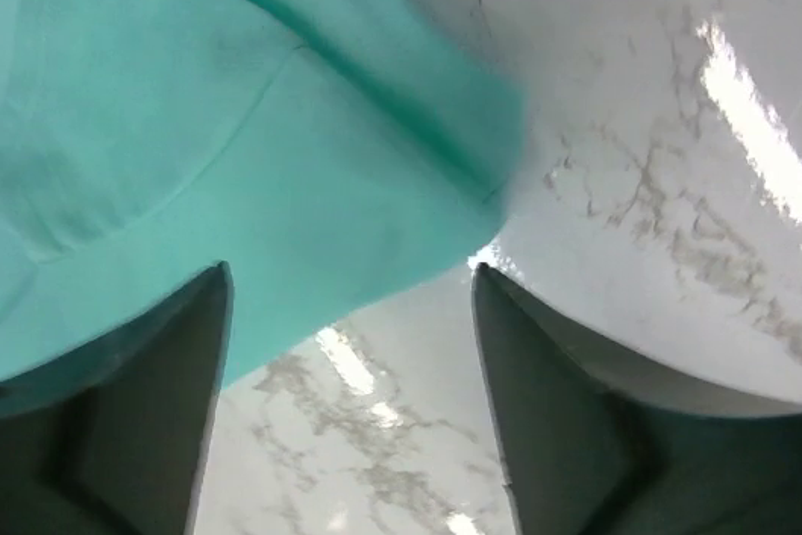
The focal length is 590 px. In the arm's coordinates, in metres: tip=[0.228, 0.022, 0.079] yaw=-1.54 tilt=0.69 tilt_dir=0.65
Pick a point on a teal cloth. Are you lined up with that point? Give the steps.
Teal cloth: pixel (156, 65)
Spot straight below the gripper: (435, 200)
Error right in the image ≈ -0.119 m
Error up in the image ≈ 0.042 m
Image right, in the arm's axes = (cos(yaw), sin(yaw)) = (cos(-1.54), sin(-1.54)) = (0.031, -1.000)
Image up, in the arm's axes = (-sin(yaw), cos(yaw)) = (1.000, 0.031)
Move = error right * image right + error up * image up = -0.119 * (0.031, -1.000) + 0.042 * (1.000, 0.031) = (0.038, 0.120) m
Target = tip + move = (0.228, 0.022) + (0.038, 0.120) = (0.266, 0.142) m
Length of the move = sqrt(0.038^2 + 0.120^2) = 0.126 m
Lined up (within 0.02 m)? 0.126 >= 0.02, so no
